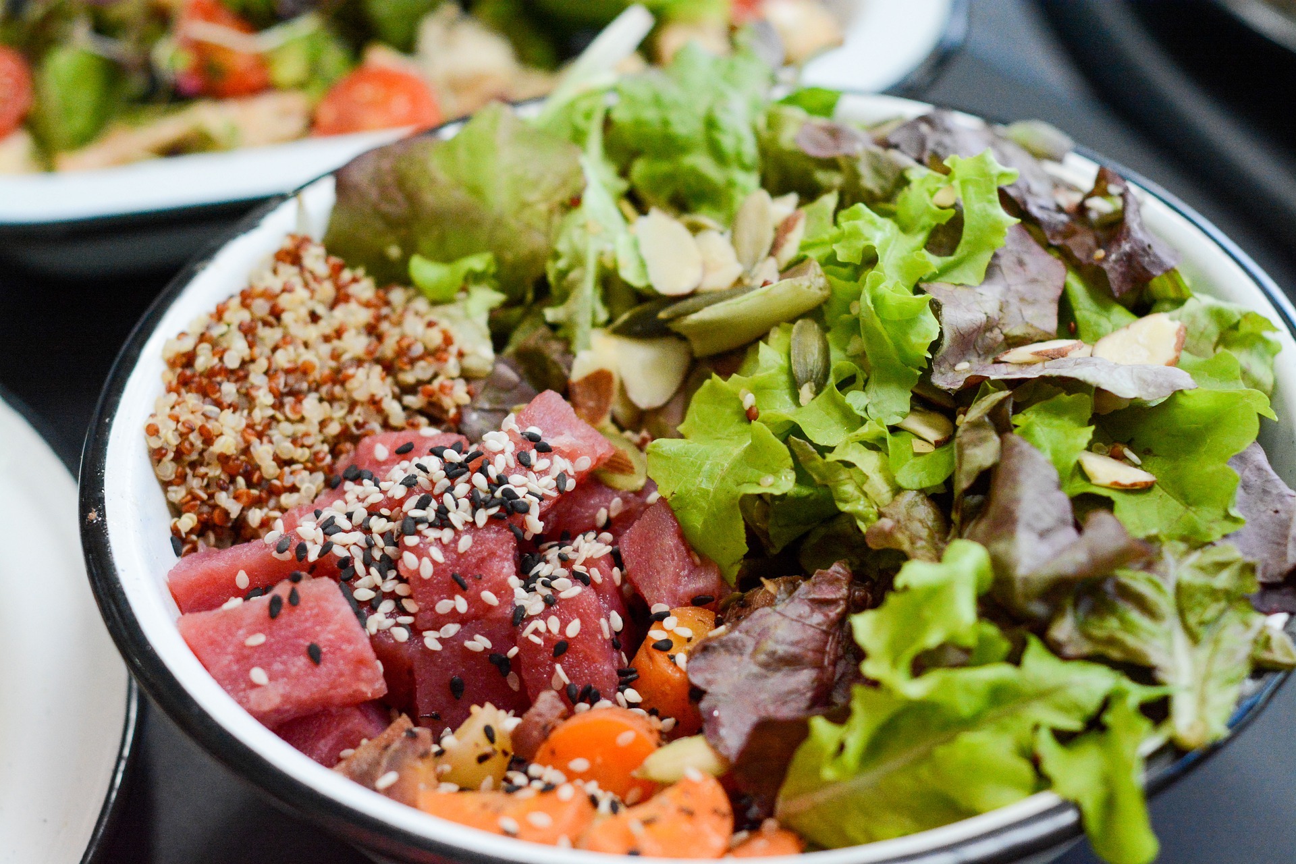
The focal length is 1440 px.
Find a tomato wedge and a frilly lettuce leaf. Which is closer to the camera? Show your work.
Tomato wedge: at (377, 102), depth ~ 37.9 cm
Frilly lettuce leaf: at (936, 749), depth ~ 18.3 cm
Depths: 18.3 < 37.9
Closer: frilly lettuce leaf
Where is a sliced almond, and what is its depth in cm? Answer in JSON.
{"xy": [651, 368], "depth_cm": 24.5}
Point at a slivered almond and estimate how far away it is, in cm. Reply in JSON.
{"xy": [1045, 352], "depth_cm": 21.9}
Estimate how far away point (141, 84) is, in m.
0.406
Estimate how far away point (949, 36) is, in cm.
36.0
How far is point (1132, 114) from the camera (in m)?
0.386
